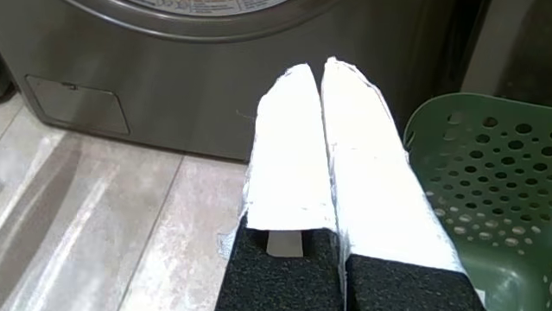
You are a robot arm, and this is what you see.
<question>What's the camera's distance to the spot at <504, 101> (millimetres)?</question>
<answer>Roughly 629 millimetres.</answer>
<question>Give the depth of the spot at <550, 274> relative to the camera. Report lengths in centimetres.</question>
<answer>79.9 centimetres, roughly.</answer>
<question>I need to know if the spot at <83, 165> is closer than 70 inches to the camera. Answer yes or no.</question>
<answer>Yes.</answer>
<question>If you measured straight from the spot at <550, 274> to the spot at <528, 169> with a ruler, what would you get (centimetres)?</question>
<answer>About 18.4 centimetres, straight-line.</answer>
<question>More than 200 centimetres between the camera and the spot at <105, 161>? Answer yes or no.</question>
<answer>No.</answer>
